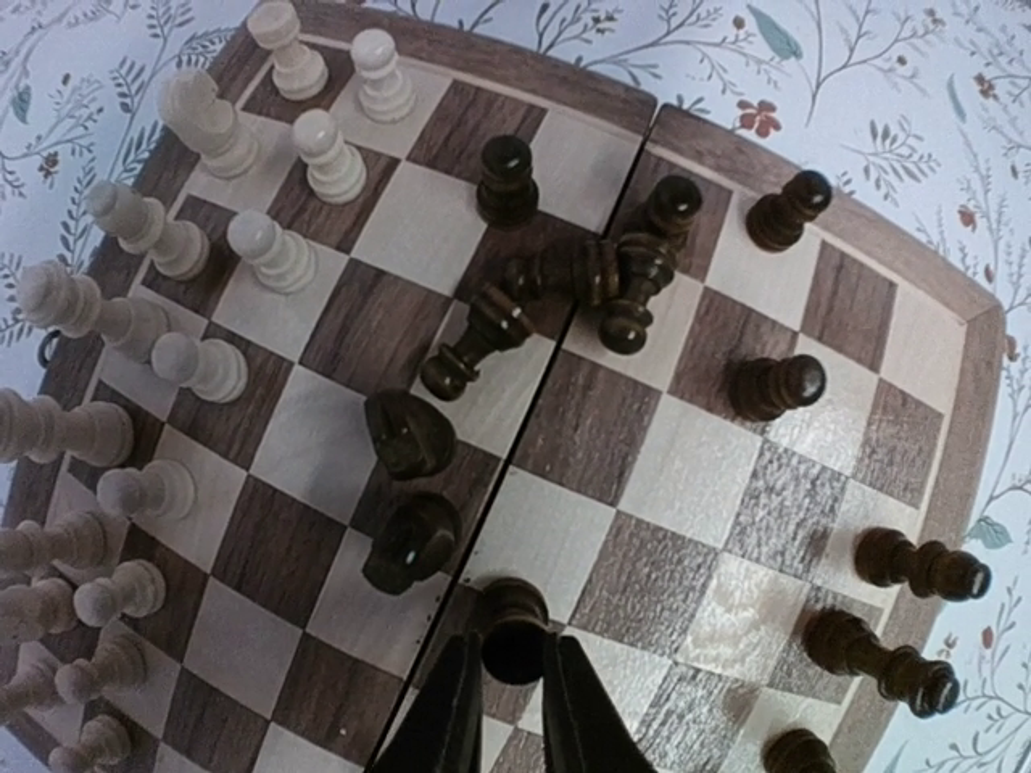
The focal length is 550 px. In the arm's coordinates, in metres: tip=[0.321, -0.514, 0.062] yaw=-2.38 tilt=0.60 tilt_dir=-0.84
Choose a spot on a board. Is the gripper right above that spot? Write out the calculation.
Board: pixel (682, 532)
Going straight down, the gripper lands at: (512, 656)
Gap right in the picture ≈ 0.041 m
Gap up in the picture ≈ 0.019 m
Picture right, in the arm's axes = (cos(yaw), sin(yaw)) = (cos(-2.38), sin(-2.38)) = (-0.724, -0.690)
Picture up, in the arm's axes = (-sin(yaw), cos(yaw)) = (0.690, -0.724)
Move = gap right * picture right + gap up * picture up = 0.041 * (-0.724, -0.690) + 0.019 * (0.690, -0.724) = (-0.017, -0.042) m
Goal = tip + move = (0.321, -0.514) + (-0.017, -0.042) = (0.304, -0.556) m
Length of the move = sqrt((-0.017)^2 + (-0.042)^2) = 0.045 m
Lined up (within 0.02 m)? 0.045 >= 0.02, so no
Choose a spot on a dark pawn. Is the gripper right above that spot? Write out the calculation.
Dark pawn: pixel (936, 570)
Going straight down, the gripper lands at: (512, 656)
Gap right in the picture ≈ 0.097 m
Gap up in the picture ≈ 0.007 m
Picture right, in the arm's axes = (cos(yaw), sin(yaw)) = (cos(-2.38), sin(-2.38)) = (-0.724, -0.690)
Picture up, in the arm's axes = (-sin(yaw), cos(yaw)) = (0.690, -0.724)
Move = gap right * picture right + gap up * picture up = 0.097 * (-0.724, -0.690) + 0.007 * (0.690, -0.724) = (-0.065, -0.072) m
Goal = tip + move = (0.321, -0.514) + (-0.065, -0.072) = (0.256, -0.586) m
Length of the move = sqrt((-0.065)^2 + (-0.072)^2) = 0.097 m
Lined up (within 0.02 m)? 0.097 >= 0.02, so no
